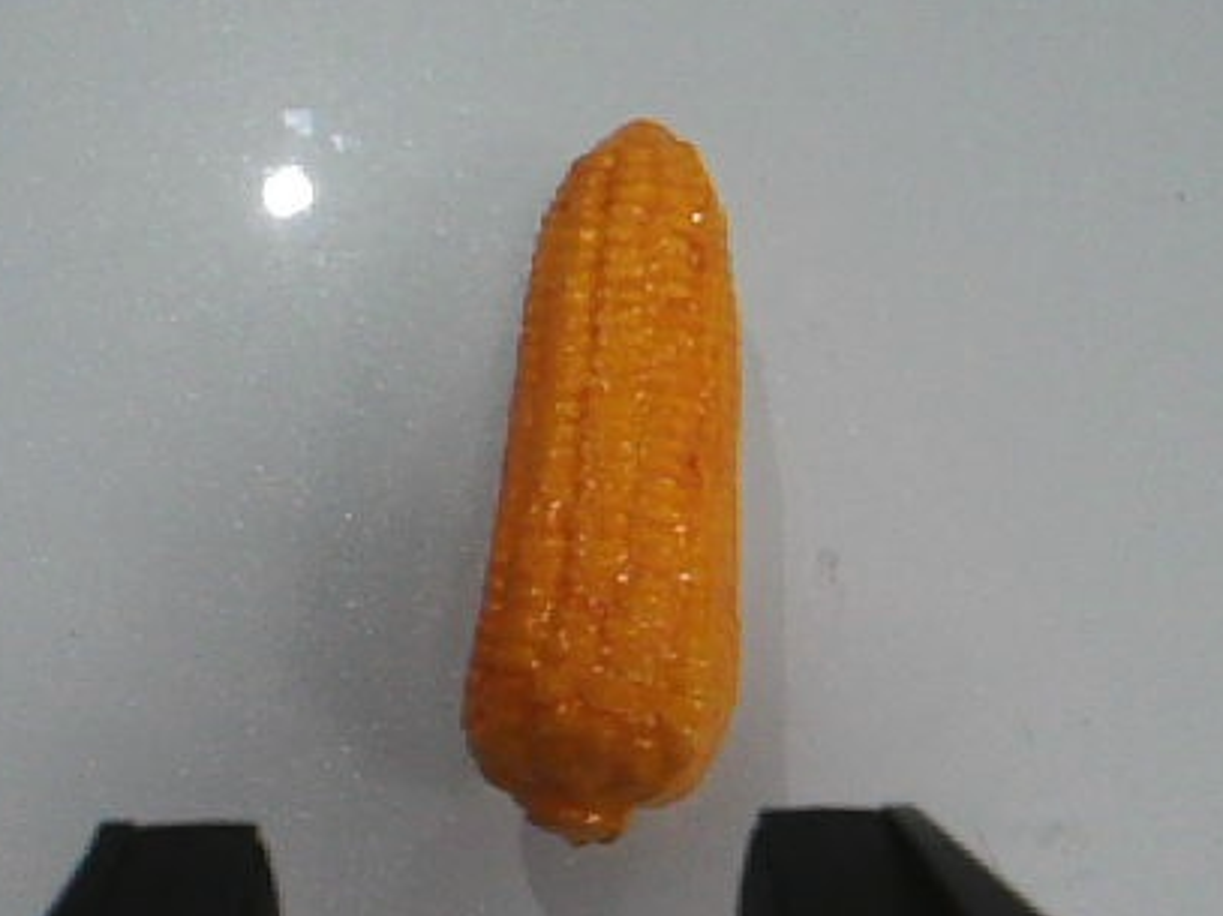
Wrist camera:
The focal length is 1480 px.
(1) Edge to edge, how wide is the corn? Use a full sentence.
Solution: The corn has a width of 4.0 cm.
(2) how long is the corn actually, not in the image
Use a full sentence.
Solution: End to end, the corn spans about 13.2 cm.
